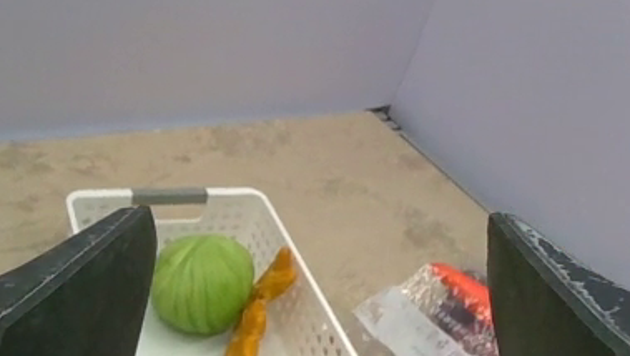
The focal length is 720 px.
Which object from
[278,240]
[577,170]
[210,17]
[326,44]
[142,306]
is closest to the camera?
[142,306]

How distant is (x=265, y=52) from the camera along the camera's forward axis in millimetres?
1048

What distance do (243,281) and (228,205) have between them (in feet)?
0.397

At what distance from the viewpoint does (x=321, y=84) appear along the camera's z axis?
1161 mm

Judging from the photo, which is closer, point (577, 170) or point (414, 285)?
point (414, 285)

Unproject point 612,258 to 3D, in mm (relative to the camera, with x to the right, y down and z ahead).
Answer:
(423, 114, 1009)

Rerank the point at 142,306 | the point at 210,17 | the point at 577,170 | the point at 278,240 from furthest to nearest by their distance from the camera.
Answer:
the point at 577,170 > the point at 210,17 > the point at 278,240 > the point at 142,306

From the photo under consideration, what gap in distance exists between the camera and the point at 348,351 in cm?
64.9

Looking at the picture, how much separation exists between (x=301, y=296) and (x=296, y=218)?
0.223 m

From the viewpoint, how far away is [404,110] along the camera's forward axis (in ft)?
4.208

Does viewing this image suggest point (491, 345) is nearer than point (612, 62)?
Yes

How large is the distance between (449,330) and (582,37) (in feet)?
1.664

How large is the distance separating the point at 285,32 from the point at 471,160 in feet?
1.245

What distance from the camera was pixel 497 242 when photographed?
13.4cm

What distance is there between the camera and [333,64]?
3.756 ft

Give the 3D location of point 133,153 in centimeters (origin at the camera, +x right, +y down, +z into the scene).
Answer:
(-23.0, -3.3, 93.4)

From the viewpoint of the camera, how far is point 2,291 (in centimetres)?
10.1

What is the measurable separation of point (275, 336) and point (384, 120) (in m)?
0.630

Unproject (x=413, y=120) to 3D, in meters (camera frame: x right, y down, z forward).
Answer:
(0.177, -0.103, 1.271)

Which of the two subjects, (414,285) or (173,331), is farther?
(414,285)

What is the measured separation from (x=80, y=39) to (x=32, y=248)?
0.262 m

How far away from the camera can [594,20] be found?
0.975 metres

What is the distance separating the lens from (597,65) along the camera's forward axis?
98.3cm
